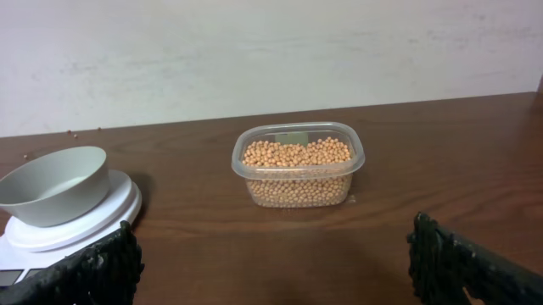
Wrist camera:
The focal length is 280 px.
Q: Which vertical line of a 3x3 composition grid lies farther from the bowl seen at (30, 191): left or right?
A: right
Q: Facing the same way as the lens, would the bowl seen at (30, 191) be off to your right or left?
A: left
